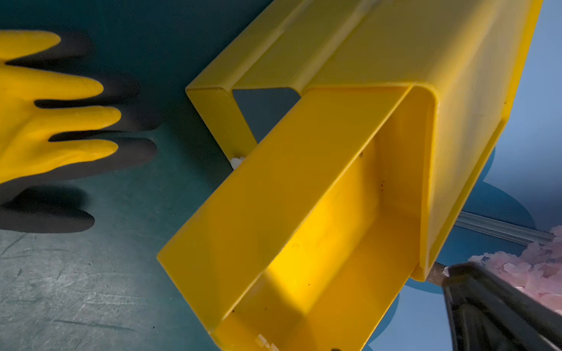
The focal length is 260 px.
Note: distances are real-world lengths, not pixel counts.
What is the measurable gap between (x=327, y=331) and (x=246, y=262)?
197mm

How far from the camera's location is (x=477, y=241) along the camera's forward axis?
84.2 cm

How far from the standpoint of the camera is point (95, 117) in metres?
0.17

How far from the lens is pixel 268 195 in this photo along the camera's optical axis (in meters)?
0.12

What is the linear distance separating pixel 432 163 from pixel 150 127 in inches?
7.96

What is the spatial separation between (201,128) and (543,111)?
0.64m

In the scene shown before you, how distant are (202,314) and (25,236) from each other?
7.65 inches

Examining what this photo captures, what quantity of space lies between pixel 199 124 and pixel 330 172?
0.670ft

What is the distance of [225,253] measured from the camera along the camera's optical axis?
0.360 feet

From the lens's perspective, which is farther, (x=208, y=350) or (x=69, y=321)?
(x=208, y=350)

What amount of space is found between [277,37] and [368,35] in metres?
0.09

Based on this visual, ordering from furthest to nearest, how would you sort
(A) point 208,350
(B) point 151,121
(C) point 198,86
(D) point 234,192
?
(A) point 208,350 → (C) point 198,86 → (B) point 151,121 → (D) point 234,192

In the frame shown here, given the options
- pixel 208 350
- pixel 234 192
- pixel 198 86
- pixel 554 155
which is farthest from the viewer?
pixel 554 155

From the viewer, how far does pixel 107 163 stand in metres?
0.18

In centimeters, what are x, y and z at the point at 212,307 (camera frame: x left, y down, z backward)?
(2.8, 5.1, -9.7)

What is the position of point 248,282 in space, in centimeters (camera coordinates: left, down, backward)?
(1.4, 4.1, -9.9)

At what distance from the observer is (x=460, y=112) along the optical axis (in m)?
0.16

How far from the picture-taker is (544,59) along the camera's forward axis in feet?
1.64

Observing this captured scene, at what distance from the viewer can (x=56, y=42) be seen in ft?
0.56

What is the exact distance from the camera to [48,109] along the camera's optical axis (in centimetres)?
17.1

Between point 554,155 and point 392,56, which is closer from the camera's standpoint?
point 392,56

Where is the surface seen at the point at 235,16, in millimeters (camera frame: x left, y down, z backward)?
(51, -156, -288)
